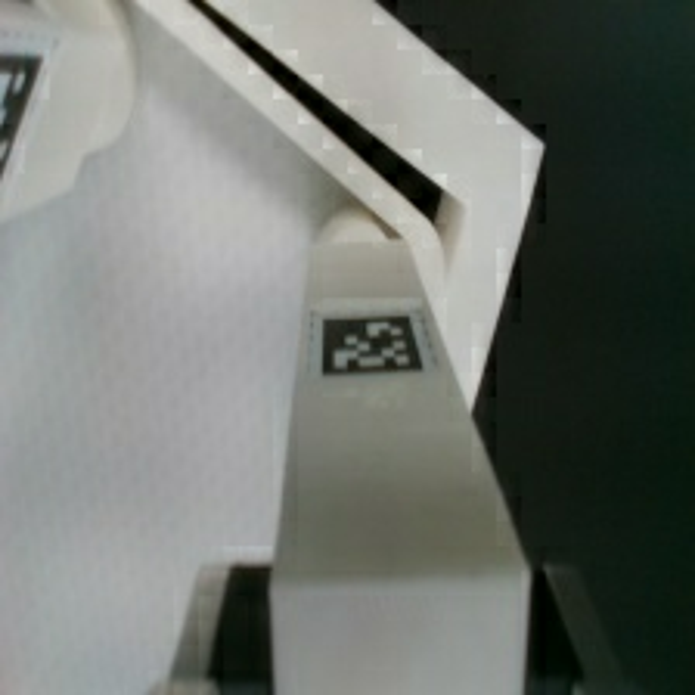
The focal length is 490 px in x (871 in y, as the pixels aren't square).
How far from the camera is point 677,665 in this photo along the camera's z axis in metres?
0.237

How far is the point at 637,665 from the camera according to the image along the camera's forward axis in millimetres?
235

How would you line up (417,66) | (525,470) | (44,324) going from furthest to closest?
1. (525,470)
2. (44,324)
3. (417,66)

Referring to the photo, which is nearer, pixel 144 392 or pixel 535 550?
pixel 144 392

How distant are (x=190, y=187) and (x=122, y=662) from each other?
11.8cm

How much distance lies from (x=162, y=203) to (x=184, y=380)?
39 millimetres

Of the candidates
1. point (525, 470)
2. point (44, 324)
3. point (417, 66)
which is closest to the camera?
point (417, 66)

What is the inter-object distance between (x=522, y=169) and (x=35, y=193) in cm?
14.7

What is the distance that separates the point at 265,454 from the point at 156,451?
0.043m

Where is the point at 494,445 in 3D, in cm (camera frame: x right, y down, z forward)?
(6.1, 2.5, 21.1)

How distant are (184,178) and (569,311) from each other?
156 millimetres

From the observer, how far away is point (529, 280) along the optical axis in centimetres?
20.1

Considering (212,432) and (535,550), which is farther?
(535,550)

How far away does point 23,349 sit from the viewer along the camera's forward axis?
7.34 inches

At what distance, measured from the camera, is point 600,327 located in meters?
0.207

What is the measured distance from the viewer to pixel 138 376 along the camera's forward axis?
19.2 cm

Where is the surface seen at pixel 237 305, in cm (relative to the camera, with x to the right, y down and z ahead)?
(-4.5, -0.8, 19.1)

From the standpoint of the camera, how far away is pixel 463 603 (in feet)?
0.210

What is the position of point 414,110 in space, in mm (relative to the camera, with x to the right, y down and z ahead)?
(20, -43, 161)

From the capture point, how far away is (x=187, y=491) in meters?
0.200

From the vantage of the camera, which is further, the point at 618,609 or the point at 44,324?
the point at 618,609

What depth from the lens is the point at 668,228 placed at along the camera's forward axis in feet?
0.665

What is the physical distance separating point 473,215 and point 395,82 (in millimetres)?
37
